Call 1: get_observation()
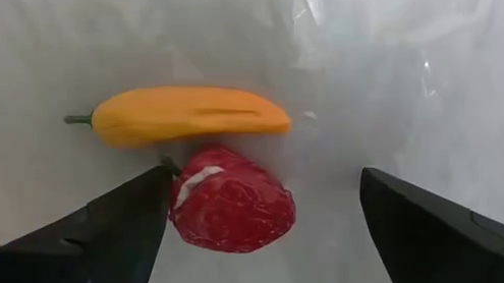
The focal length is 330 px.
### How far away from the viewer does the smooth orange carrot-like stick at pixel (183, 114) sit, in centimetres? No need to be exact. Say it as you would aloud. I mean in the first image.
nine centimetres

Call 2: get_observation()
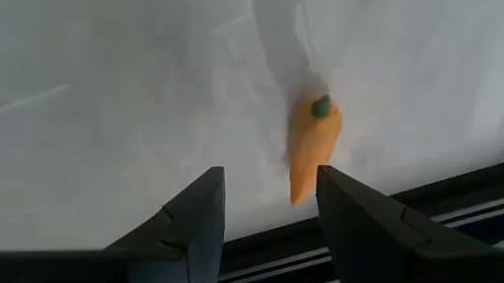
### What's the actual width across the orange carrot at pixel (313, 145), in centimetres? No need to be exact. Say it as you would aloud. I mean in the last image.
two centimetres

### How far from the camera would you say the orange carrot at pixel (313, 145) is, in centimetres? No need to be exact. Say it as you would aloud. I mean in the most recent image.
fourteen centimetres

